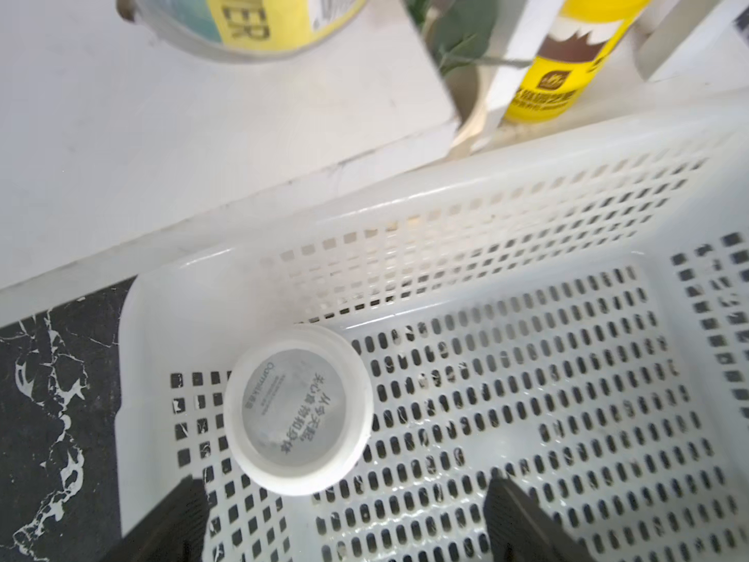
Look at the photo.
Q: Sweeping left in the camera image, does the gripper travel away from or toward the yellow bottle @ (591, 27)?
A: Away from.
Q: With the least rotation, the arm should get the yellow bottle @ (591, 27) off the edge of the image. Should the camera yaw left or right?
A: Left.
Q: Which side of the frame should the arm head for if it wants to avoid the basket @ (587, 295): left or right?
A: Left.
